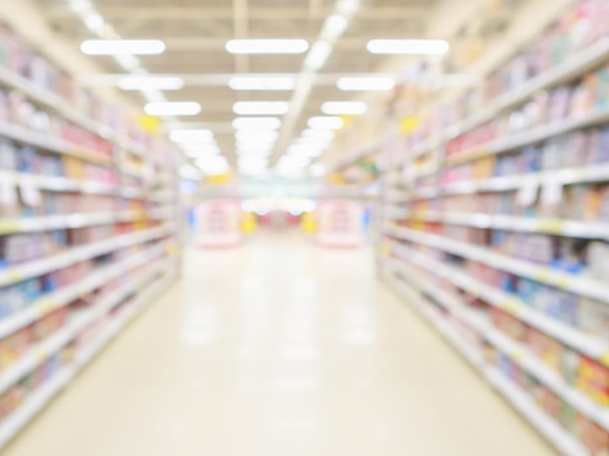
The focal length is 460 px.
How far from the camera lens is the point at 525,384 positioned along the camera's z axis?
286 centimetres

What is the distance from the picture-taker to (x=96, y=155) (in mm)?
3936

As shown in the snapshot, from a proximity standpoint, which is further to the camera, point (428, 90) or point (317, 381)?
point (428, 90)

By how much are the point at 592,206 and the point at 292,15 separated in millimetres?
7255

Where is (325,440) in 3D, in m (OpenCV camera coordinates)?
(0.11, 1.15, 2.48)

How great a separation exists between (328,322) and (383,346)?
0.92m

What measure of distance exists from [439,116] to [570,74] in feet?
8.04

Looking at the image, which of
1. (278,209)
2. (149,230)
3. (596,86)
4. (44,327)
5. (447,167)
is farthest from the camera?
(278,209)

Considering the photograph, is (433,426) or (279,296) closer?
(433,426)

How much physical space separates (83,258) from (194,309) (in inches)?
82.7

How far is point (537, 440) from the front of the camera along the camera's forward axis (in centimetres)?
253

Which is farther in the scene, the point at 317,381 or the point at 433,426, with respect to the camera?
the point at 317,381

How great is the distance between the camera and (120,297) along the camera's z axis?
4.53m

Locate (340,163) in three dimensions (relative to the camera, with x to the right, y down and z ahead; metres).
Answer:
(1.24, -2.29, 16.33)

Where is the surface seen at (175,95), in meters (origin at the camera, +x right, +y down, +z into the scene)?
(-3.90, -4.01, 13.56)

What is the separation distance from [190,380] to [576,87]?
9.97 feet

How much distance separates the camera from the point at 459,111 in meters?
4.36

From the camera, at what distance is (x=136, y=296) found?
5.27 meters

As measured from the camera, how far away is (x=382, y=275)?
7.73 meters

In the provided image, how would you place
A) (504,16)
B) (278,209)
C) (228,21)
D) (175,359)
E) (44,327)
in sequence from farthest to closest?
(278,209) > (228,21) > (504,16) > (175,359) > (44,327)

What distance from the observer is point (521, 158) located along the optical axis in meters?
3.10

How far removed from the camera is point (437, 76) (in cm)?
789

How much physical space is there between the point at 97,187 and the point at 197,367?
5.90 feet
